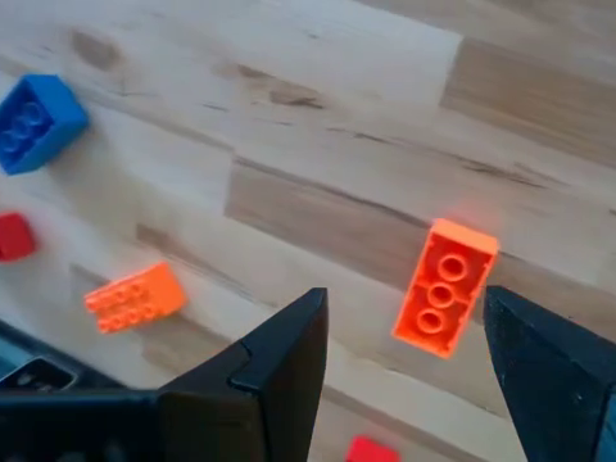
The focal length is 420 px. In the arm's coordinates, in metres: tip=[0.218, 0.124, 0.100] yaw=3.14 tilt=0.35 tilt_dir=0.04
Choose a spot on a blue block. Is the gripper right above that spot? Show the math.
Blue block: pixel (39, 119)
Where the gripper would land: (470, 192)
Error right in the picture: about -0.250 m
Error up in the picture: about 0.031 m
Picture right, in the arm's axes = (cos(yaw), sin(yaw)) = (cos(3.14), sin(3.14)) = (-1.000, 0.002)
Picture up, in the arm's axes = (-sin(yaw), cos(yaw)) = (-0.002, -1.000)
Move = error right * picture right + error up * picture up = -0.250 * (-1.000, 0.002) + 0.031 * (-0.002, -1.000) = (0.250, -0.032) m
Goal = tip + move = (0.218, 0.124) + (0.250, -0.032) = (0.468, 0.092) m
Distance to move = sqrt(0.250^2 + (-0.032)^2) = 0.252 m
Lined up (within 0.02 m)? 0.252 >= 0.02, so no
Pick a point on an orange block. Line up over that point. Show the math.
Orange block: pixel (458, 256)
Where the gripper would land: (470, 192)
Error right in the picture: about 0.000 m
Error up in the picture: about -0.024 m
Picture right, in the arm's axes = (cos(yaw), sin(yaw)) = (cos(3.14), sin(3.14)) = (-1.000, 0.002)
Picture up, in the arm's axes = (-sin(yaw), cos(yaw)) = (-0.002, -1.000)
Move = error right * picture right + error up * picture up = 0.000 * (-1.000, 0.002) + (-0.024) * (-0.002, -1.000) = (0.000, 0.024) m
Goal = tip + move = (0.218, 0.124) + (0.000, 0.024) = (0.218, 0.148) m
Distance to move = sqrt(0.000^2 + 0.024^2) = 0.024 m
Already lined up (within 0.02 m)? 0.024 >= 0.02, so no
